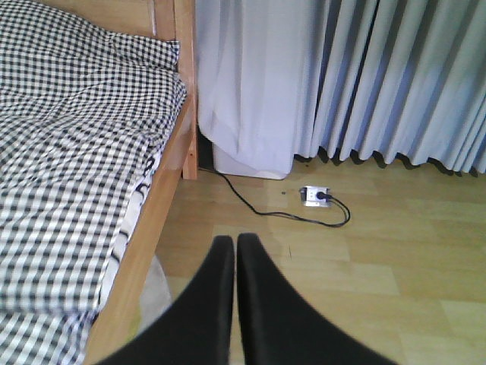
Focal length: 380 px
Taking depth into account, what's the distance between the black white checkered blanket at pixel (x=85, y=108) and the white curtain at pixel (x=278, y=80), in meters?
0.742 m
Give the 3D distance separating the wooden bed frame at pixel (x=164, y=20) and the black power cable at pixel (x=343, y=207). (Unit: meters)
1.005 m
